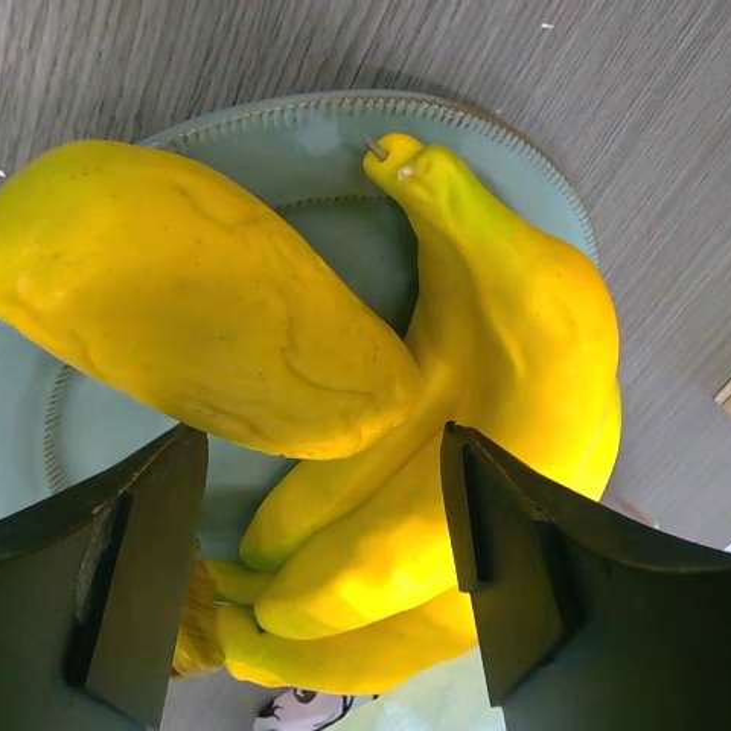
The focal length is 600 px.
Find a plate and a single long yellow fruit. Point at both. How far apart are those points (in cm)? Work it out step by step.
Plate: at (0, 442), depth ≈ 15.6 cm
Single long yellow fruit: at (183, 303), depth ≈ 10.9 cm
Gap across the image ≈ 6.8 cm
Depth gap = 15.6 − 10.9 = 4.7 cm
Straight-line distance = √(gap across the image² + depth gap²) = √(6.8² + 4.7²) = 8.3 cm
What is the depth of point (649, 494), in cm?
40.4
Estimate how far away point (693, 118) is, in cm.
20.1
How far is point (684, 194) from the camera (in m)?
0.22
